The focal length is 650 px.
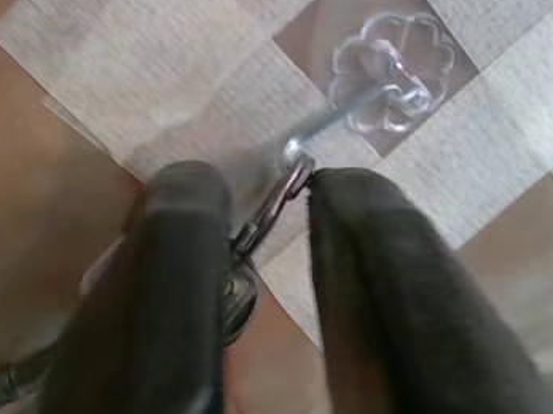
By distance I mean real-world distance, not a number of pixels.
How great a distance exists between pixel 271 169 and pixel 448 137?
0.035m

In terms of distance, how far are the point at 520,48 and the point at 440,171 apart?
1.06 inches

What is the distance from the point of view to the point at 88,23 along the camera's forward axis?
9.3 cm

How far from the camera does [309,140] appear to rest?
11.7 cm

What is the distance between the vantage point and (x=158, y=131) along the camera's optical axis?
0.106 meters

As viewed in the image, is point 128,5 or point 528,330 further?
point 528,330

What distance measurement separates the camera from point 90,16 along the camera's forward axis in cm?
9.3

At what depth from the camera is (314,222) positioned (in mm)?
106

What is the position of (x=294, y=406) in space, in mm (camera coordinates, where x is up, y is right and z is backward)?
(-44, 3, -148)

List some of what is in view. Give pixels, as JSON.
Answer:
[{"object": "clear hook", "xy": [378, 83]}]

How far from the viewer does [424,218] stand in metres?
0.094

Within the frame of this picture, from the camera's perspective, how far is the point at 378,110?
0.118 m

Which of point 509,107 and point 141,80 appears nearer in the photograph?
point 141,80

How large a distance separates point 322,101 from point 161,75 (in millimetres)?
29

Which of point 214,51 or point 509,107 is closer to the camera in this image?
point 214,51

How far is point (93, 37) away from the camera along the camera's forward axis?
94mm

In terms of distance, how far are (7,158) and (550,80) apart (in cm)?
10.0

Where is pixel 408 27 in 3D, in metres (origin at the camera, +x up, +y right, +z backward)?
(0.031, 0.022, -0.111)
